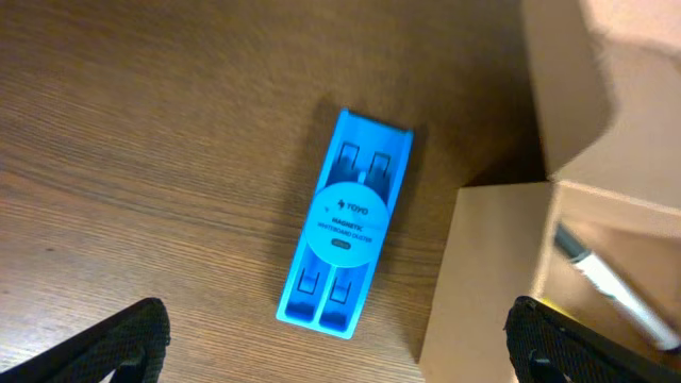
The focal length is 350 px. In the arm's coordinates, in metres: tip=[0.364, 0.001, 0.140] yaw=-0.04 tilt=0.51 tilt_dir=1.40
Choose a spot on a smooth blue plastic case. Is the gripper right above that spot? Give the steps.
Smooth blue plastic case: pixel (327, 285)
Spot straight below the gripper: (325, 254)
Gap right in the image ≈ 0.003 m
Gap up in the image ≈ -0.022 m
Image right, in the arm's axes = (cos(yaw), sin(yaw)) = (cos(-0.04), sin(-0.04)) = (0.999, -0.040)
Image up, in the arm's axes = (-sin(yaw), cos(yaw)) = (0.040, 0.999)
Move = gap right × image right + gap up × image up = 0.003 × (0.999, -0.040) + (-0.022) × (0.040, 0.999) = (0.002, -0.022) m
Goal = tip + move = (0.364, 0.001) + (0.002, -0.022) = (0.366, -0.021) m
Distance to move = √(0.002² + (-0.022)²) = 0.022 m
Lined up (within 0.02 m)? 0.022 ≥ 0.02, so no
